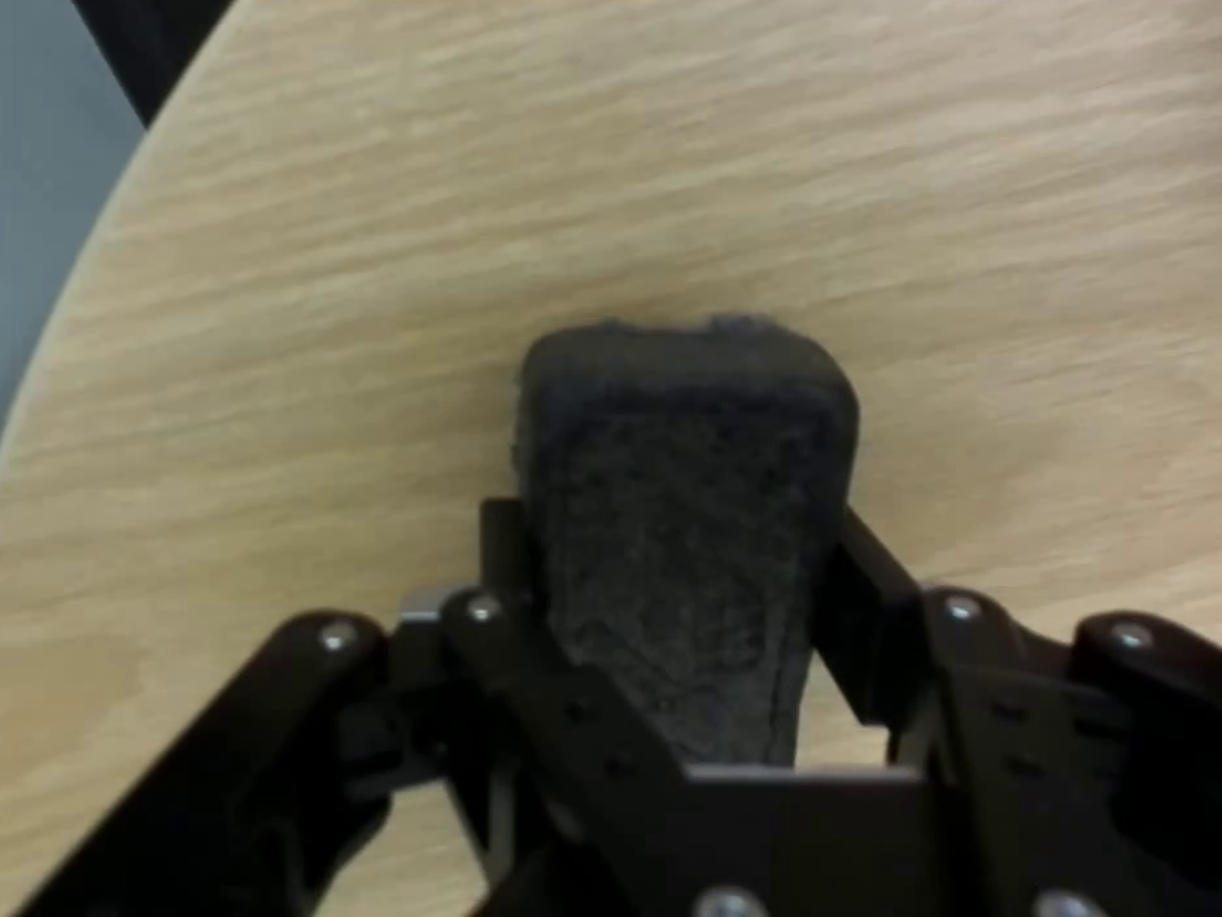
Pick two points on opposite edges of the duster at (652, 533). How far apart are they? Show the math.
Real size ≈ 4.7 cm
Opposite edges: (526, 523), (835, 548)
Size in pixels = sqrt((835 - 526)^2 + (548 - 523)^2) = 310 px
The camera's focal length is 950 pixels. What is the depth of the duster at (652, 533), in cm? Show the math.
Depth = focal length * real size / size in pixels = 950 * 4.7 / 310 = 14.4 cm
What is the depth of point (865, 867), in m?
0.09
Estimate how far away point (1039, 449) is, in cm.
17.5
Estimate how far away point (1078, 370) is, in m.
0.17
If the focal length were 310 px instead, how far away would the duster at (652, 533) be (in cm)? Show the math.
Depth = focal length * real size / size in pixels = 310 * 4.7 / 310 = 4.7 cm
